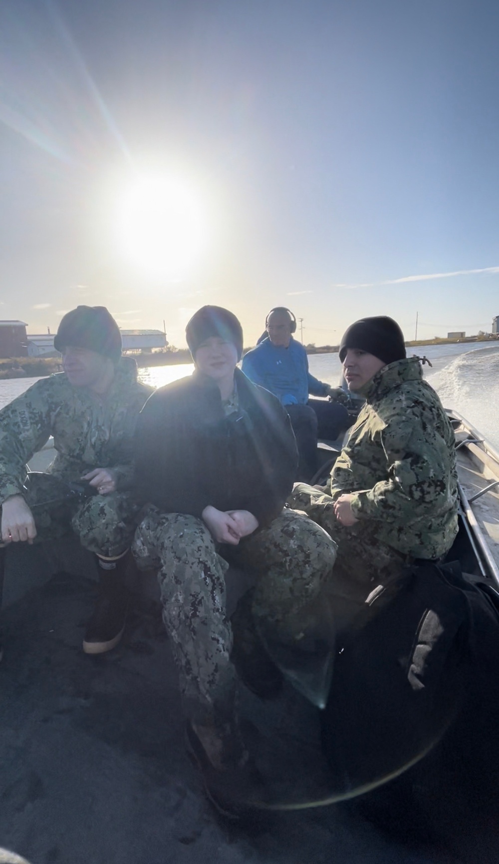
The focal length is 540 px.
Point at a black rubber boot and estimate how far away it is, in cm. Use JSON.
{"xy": [108, 607], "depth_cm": 180.7}
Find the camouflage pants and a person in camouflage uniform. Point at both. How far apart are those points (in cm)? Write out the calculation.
Camouflage pants: pixel (203, 594), depth ≈ 138.4 cm
Person in camouflage uniform: pixel (222, 524), depth ≈ 155.8 cm
Gap across the image ≈ 15.3 cm
Depth gap = 155.8 − 138.4 = 17.4 cm
Total distance = √(gap across the image² + depth gap²) = √(15.3² + 17.4²) = 23.2 cm
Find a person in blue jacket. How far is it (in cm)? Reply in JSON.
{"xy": [296, 389], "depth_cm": 351.1}
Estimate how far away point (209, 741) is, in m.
1.30
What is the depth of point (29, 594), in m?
2.10
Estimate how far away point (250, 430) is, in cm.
175.0
